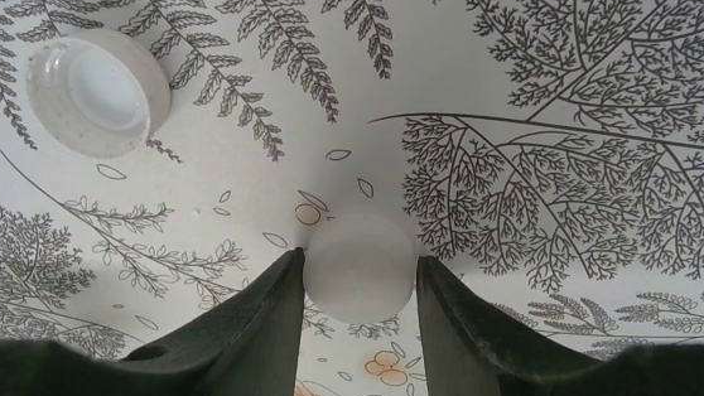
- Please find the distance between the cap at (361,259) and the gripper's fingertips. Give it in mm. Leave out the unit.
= 13
